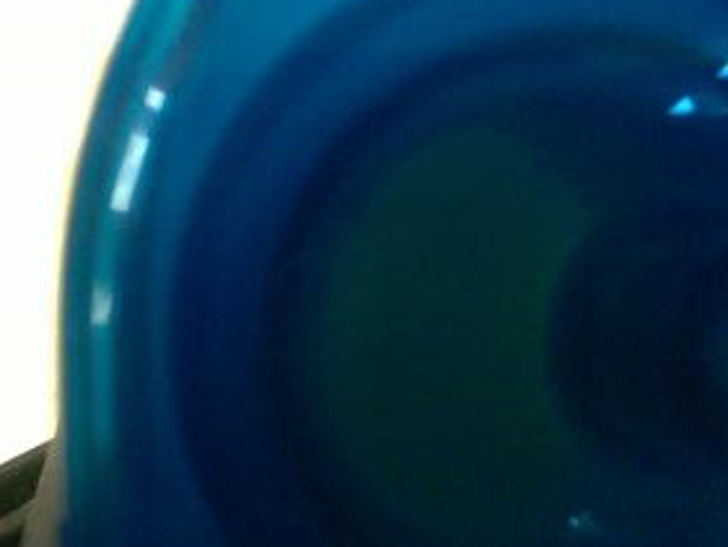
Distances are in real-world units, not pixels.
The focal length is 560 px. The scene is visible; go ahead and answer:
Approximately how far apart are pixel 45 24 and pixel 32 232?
9.0cm

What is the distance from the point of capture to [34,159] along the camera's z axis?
0.673 feet

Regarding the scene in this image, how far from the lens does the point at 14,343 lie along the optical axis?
0.189 m

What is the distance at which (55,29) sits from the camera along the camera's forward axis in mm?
218

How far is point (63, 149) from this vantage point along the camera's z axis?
0.678 ft

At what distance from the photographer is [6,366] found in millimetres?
187

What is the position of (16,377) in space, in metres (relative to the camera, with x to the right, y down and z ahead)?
(-0.124, 0.037, 0.187)

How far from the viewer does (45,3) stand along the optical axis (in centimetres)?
22.1

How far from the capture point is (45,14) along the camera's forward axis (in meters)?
0.220

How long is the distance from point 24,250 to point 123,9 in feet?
0.352

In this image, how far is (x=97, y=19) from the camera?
0.220m

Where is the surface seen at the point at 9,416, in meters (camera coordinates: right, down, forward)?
(-0.125, 0.050, 0.184)

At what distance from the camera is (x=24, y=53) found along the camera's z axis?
0.215 meters

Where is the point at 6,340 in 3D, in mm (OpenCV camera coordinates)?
(-129, 24, 189)
